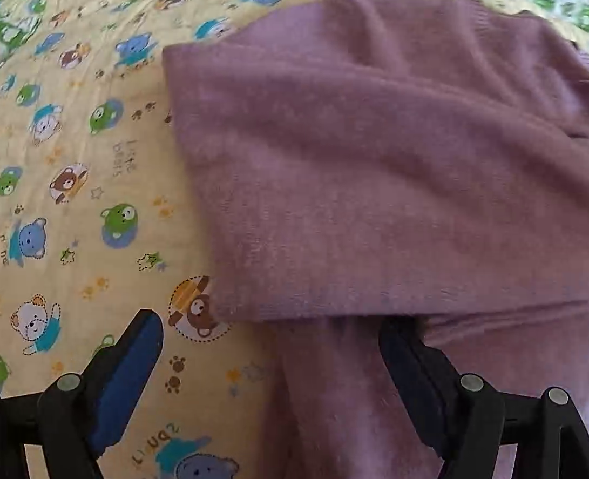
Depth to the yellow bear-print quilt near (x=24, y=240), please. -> ~16.2 centimeters.
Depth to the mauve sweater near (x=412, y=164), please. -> ~14.2 centimeters.
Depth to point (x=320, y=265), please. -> ~12.6 centimeters.
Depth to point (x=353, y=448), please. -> ~11.3 centimeters.
